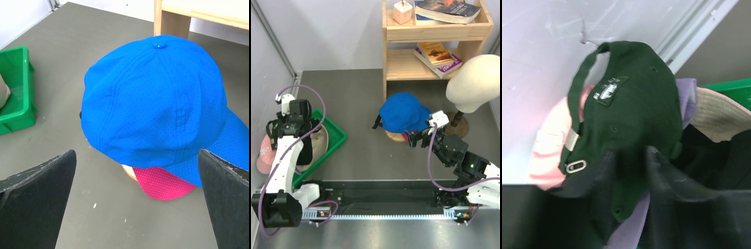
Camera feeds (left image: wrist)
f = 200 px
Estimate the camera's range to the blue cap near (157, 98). Approximately 210 mm.
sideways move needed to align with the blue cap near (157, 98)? Right 20 mm.
